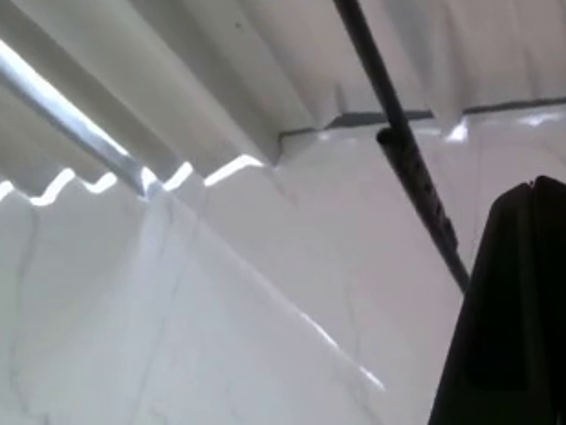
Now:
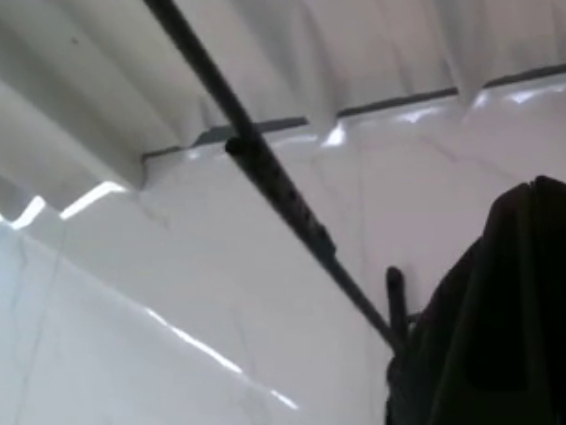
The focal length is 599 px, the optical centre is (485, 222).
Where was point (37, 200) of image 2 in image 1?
[186, 165]
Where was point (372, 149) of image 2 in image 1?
[492, 148]
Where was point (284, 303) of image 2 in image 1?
[394, 288]
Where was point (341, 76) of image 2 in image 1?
[472, 74]
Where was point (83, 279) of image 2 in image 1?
[217, 241]
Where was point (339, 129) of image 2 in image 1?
[463, 125]
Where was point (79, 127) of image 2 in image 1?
[231, 102]
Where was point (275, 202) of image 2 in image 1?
[412, 192]
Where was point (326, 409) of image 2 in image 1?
[423, 397]
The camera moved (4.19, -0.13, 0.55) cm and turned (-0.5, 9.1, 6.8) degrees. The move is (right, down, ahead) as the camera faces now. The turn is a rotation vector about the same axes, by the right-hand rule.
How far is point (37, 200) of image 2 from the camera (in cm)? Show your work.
In image 1: (186, 165)
Lens distortion: too large to triangulate
Depth ≈ 154.1 cm
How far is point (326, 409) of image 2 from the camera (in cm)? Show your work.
In image 1: (423, 397)
Lens distortion: small
Without the rotation = (423, 397) rotated by (0.5, -9.1, -6.8) degrees = (347, 408)
Disparity in x = 347 - 326 = 21 px
Pixels from centre = 347 - 485 = -138 px
Depth = (focal length * move right - pixels from centre * move ahead) / disparity = (599 * 4.19 - (-138) * 0.55) / 21 = (2509.81 - (-75.9)) / 21 = 2585.71 / 21 = 123.1 cm
